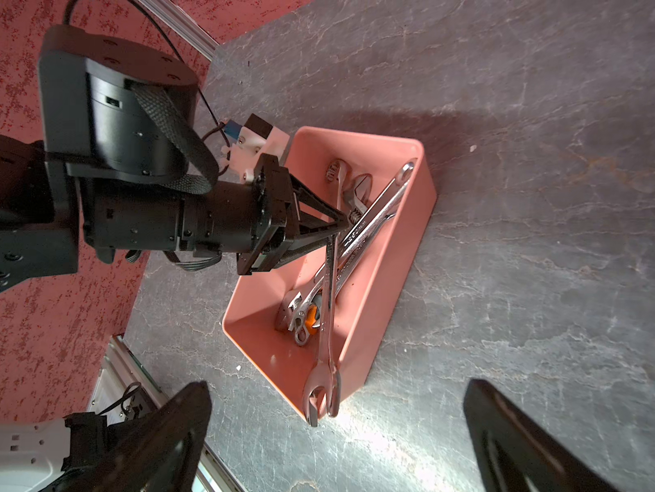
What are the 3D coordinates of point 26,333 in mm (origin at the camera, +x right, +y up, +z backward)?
(-605, -164, -566)

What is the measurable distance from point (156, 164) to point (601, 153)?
33.0 centimetres

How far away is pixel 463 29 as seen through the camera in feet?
1.026

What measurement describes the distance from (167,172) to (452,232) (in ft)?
0.813

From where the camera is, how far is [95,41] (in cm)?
14.8

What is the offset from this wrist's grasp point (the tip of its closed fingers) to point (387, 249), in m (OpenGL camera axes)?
(0.046, 0.047, -0.130)

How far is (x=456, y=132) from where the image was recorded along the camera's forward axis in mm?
292

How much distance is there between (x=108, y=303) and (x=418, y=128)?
756 mm

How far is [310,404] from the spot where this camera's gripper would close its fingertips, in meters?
0.155

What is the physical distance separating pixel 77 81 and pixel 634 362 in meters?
0.368

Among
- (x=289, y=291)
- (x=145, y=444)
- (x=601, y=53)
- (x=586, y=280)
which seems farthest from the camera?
(x=289, y=291)

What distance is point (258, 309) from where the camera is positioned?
1.124 ft

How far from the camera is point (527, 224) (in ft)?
0.779

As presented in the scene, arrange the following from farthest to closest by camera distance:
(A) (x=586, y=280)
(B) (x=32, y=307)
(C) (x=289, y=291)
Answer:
(B) (x=32, y=307)
(C) (x=289, y=291)
(A) (x=586, y=280)

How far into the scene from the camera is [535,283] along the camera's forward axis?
0.741ft

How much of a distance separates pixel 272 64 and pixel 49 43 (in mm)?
474

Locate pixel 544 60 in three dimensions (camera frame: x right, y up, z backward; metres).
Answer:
(0.208, 0.165, -0.256)

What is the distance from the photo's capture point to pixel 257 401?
37.6 centimetres

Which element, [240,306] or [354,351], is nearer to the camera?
[354,351]

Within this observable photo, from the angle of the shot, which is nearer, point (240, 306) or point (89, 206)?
point (89, 206)

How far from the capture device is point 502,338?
0.231m

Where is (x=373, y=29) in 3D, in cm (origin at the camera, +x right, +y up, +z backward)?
(6.8, 29.4, -39.6)

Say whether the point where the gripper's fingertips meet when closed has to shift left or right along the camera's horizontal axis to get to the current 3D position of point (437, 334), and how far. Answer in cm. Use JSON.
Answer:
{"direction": "right", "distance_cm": 10.3}

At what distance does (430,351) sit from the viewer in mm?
262

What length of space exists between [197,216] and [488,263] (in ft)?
0.818

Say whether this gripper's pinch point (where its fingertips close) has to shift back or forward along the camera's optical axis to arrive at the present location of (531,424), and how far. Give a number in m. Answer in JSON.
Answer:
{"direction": "back", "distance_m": 0.024}
